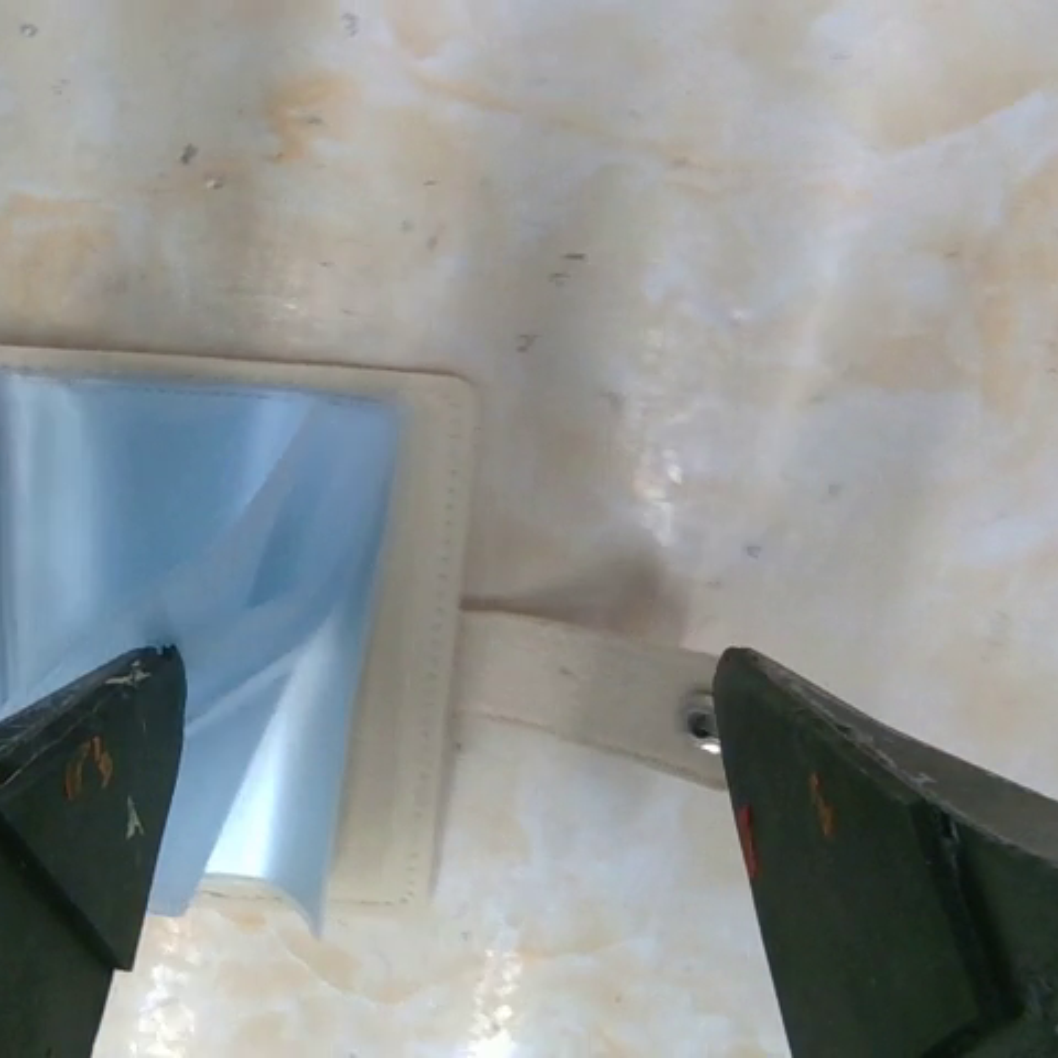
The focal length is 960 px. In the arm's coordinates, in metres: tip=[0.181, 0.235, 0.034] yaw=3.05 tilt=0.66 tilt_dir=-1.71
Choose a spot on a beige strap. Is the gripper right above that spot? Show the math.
Beige strap: pixel (569, 671)
Spot straight below the gripper: (439, 624)
Offset right in the picture ≈ 0.024 m
Offset up in the picture ≈ -0.010 m
Picture right, in the arm's axes = (cos(yaw), sin(yaw)) = (cos(3.05), sin(3.05)) = (-0.996, 0.091)
Picture up, in the arm's axes = (-sin(yaw), cos(yaw)) = (-0.091, -0.996)
Move = offset right * picture right + offset up * picture up = 0.024 * (-0.996, 0.091) + (-0.010) * (-0.091, -0.996) = (-0.023, 0.012) m
Target = tip + move = (0.181, 0.235) + (-0.023, 0.012) = (0.158, 0.247) m
Distance to move = sqrt((-0.023)^2 + 0.012^2) = 0.026 m
Lined up (within 0.02 m)? 0.026 >= 0.02, so no
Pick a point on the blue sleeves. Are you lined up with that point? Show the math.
Blue sleeves: pixel (195, 530)
Spot straight below the gripper: (439, 624)
Offset right in the picture ≈ -0.041 m
Offset up in the picture ≈ 0.018 m
Picture right, in the arm's axes = (cos(yaw), sin(yaw)) = (cos(3.05), sin(3.05)) = (-0.996, 0.091)
Picture up, in the arm's axes = (-sin(yaw), cos(yaw)) = (-0.091, -0.996)
Move = offset right * picture right + offset up * picture up = -0.041 * (-0.996, 0.091) + 0.018 * (-0.091, -0.996) = (0.039, -0.022) m
Target = tip + move = (0.181, 0.235) + (0.039, -0.022) = (0.220, 0.213) m
Distance to move = sqrt(0.039^2 + (-0.022)^2) = 0.045 m
Lined up (within 0.02 m)? 0.045 >= 0.02, so no
